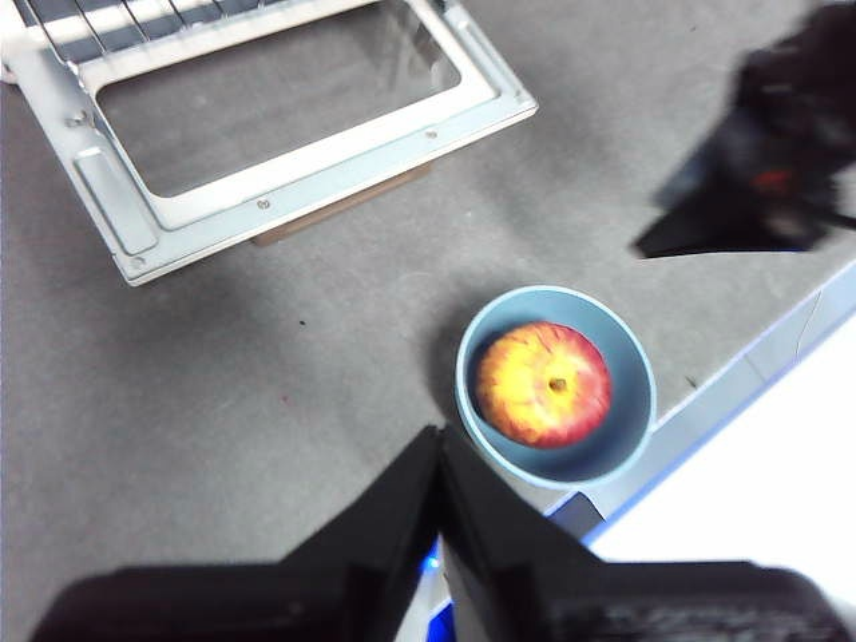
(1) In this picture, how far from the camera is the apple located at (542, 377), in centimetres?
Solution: about 33.8 centimetres
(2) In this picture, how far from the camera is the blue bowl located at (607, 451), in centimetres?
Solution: about 35.7 centimetres
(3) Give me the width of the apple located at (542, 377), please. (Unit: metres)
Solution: about 0.077 metres
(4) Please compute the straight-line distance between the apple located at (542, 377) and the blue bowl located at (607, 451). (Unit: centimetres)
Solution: about 6.4 centimetres
